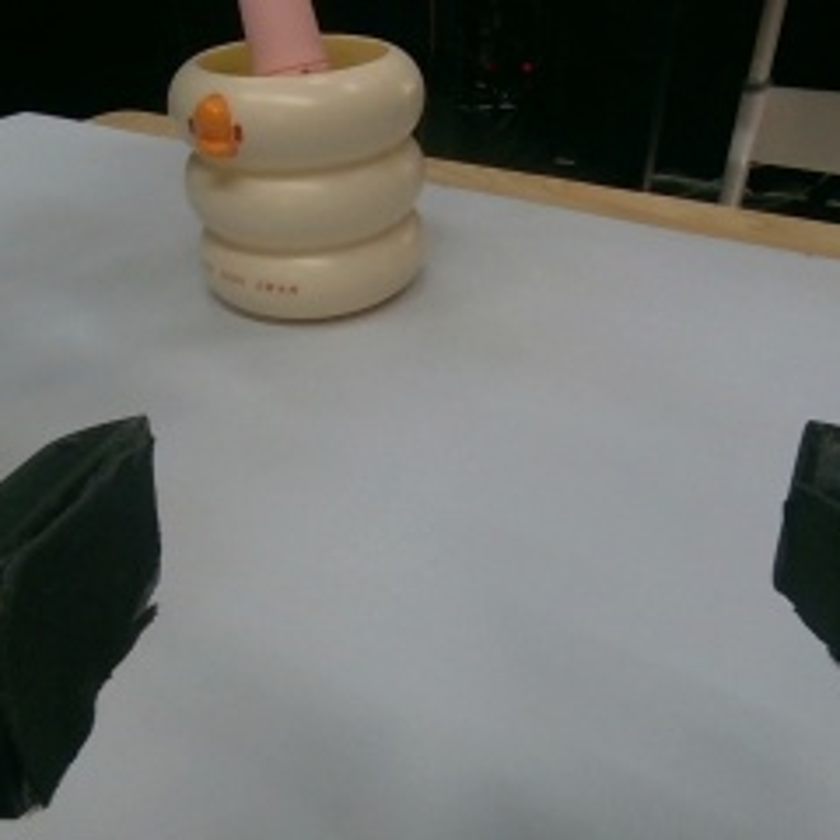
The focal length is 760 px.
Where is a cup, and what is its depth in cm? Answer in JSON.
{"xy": [299, 173], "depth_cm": 28.7}
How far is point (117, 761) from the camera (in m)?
0.174
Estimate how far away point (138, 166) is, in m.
0.509
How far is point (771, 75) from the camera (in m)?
1.484
